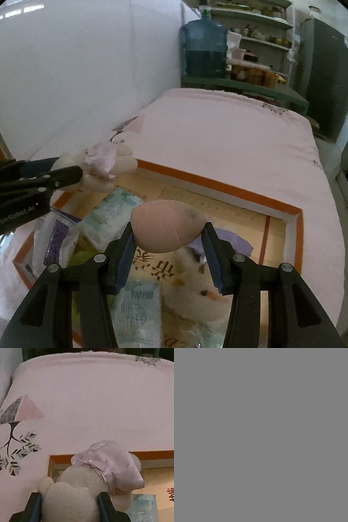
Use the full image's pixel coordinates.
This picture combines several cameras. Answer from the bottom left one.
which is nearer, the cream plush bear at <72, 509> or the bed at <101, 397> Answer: It looks like the cream plush bear is nearer.
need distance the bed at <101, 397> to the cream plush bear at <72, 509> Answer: Approximately 29.8 cm.
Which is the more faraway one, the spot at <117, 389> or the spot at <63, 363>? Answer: The spot at <63, 363> lies farther out.
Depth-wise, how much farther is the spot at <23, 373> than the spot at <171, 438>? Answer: Looks like 19.0 cm.
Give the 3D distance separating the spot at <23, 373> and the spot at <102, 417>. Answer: That's roughly 30.2 cm.
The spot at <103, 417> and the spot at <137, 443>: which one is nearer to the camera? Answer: The nearer one is the spot at <137, 443>.
